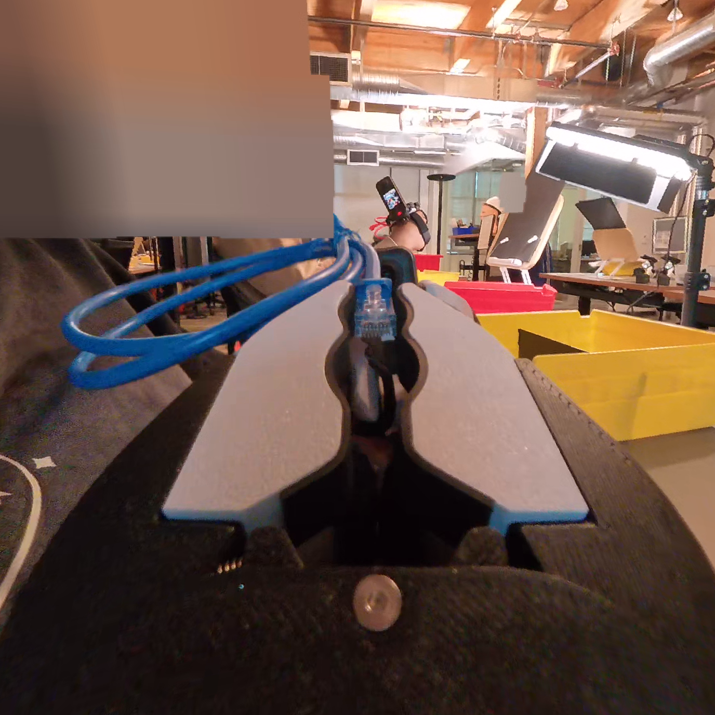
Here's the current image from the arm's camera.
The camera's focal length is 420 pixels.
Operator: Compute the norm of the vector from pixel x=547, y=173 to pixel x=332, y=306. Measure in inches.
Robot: approximately 37.9 in
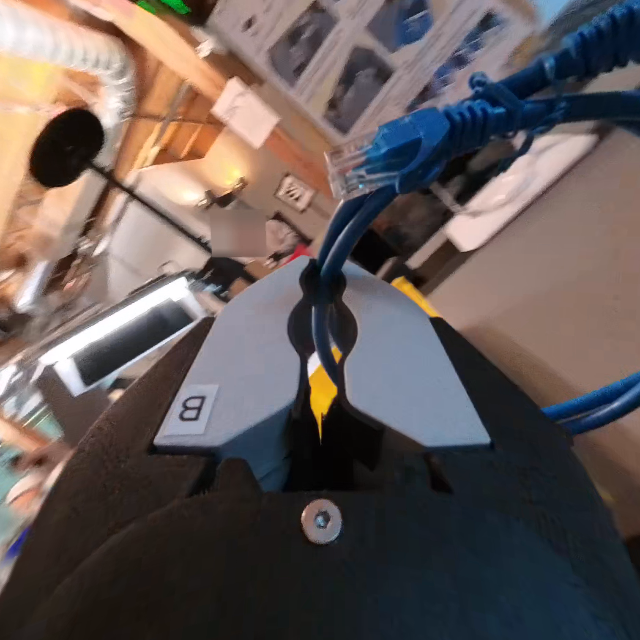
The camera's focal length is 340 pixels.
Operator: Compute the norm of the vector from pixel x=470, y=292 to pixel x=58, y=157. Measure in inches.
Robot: approximately 68.6 in
